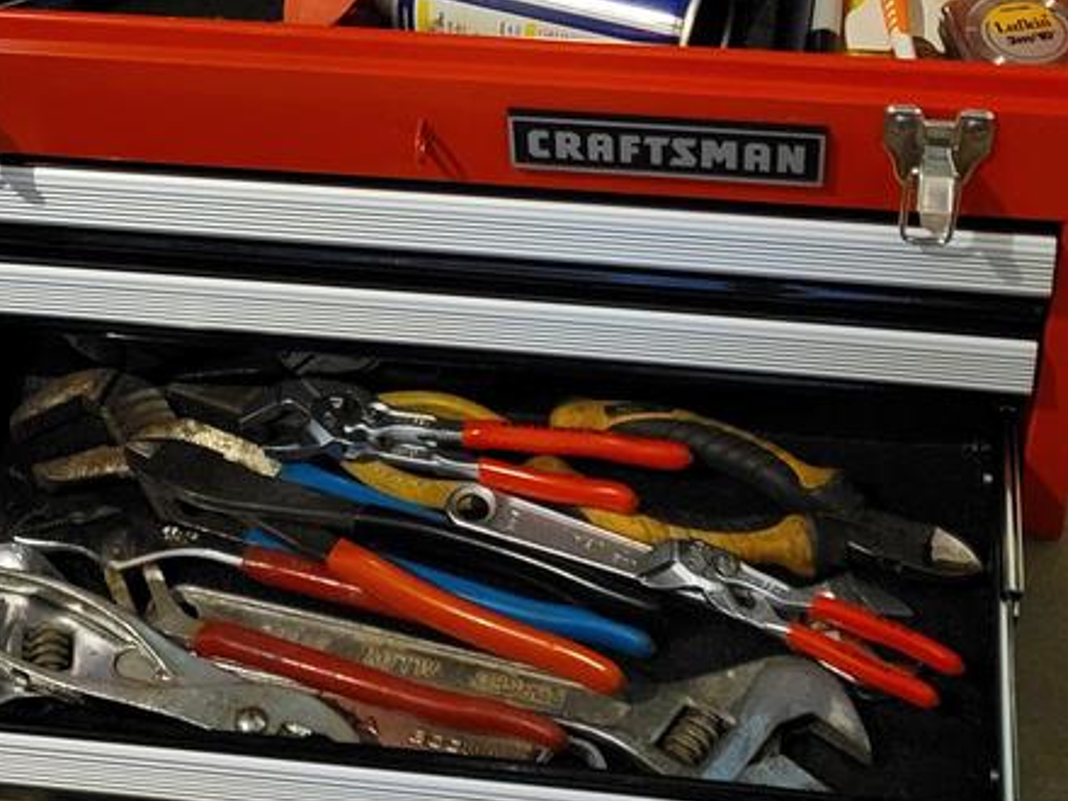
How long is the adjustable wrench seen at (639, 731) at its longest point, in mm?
Approx. 271 mm.
